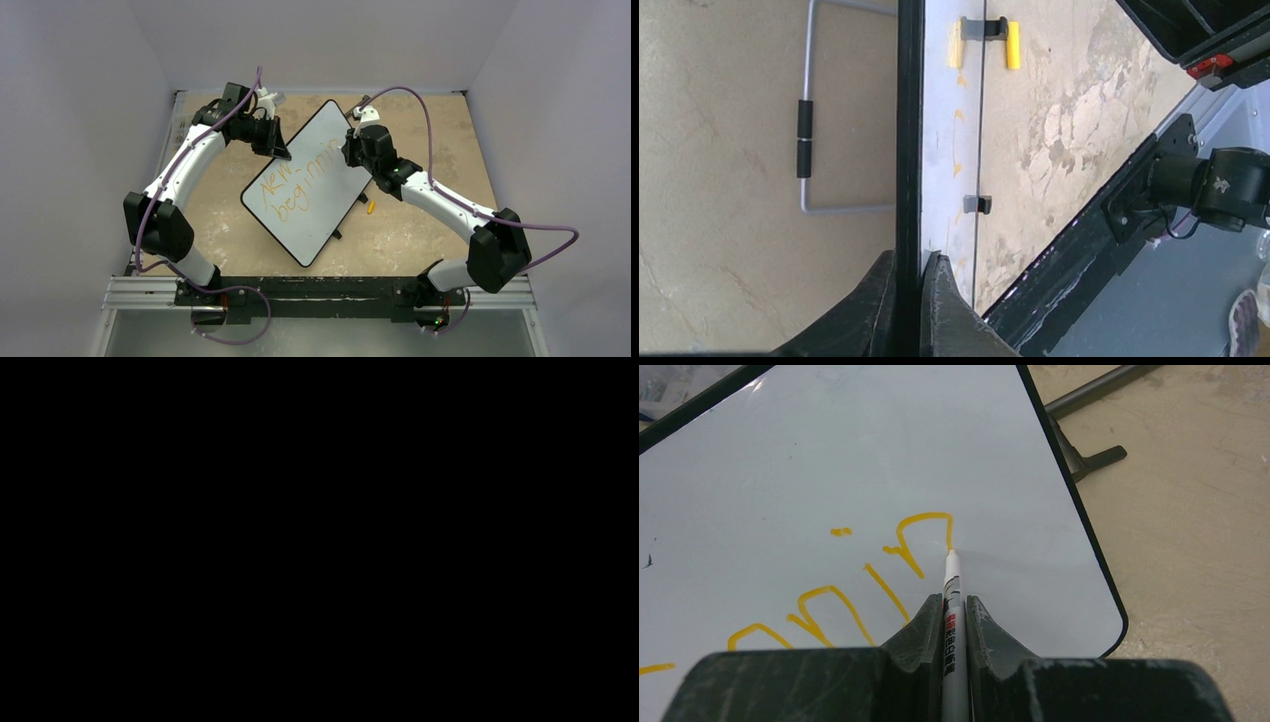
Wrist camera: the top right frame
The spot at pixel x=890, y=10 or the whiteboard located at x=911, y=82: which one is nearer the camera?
The whiteboard located at x=911, y=82.

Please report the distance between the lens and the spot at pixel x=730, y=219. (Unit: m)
~0.311 m.

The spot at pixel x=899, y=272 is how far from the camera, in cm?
~11.2 cm.

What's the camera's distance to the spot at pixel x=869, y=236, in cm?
~38.1 cm.

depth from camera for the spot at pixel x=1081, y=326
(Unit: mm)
~580 mm.

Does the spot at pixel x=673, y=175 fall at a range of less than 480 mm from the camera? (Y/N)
Y.

